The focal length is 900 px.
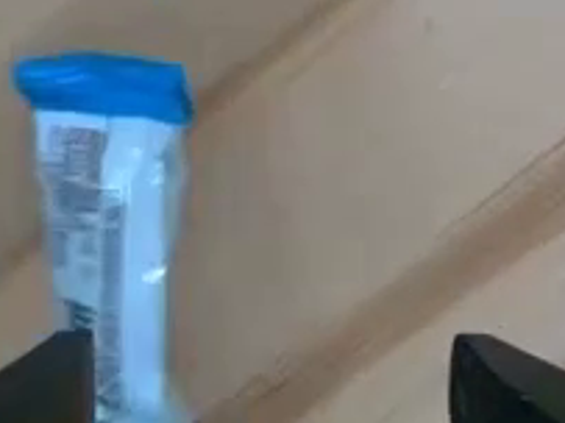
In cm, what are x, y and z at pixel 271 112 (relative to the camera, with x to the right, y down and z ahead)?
(-0.3, -2.0, 18.0)

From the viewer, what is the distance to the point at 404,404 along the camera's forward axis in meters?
0.213

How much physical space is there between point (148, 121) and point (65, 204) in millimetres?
22

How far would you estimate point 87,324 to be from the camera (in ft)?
0.545

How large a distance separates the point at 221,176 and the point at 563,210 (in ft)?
0.250

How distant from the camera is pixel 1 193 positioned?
6.88 inches

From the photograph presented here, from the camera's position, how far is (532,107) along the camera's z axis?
0.192 meters

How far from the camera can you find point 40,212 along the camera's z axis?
0.178 meters

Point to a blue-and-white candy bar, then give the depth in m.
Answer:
[109, 276], 0.161 m

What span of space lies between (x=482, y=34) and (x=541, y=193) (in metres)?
0.039

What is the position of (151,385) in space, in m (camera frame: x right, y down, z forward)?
(-0.025, 0.033, 0.169)

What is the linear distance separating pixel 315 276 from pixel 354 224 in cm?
1.4

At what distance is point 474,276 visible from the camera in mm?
205

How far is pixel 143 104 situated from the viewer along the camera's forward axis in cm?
16.0

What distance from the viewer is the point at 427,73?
184 mm
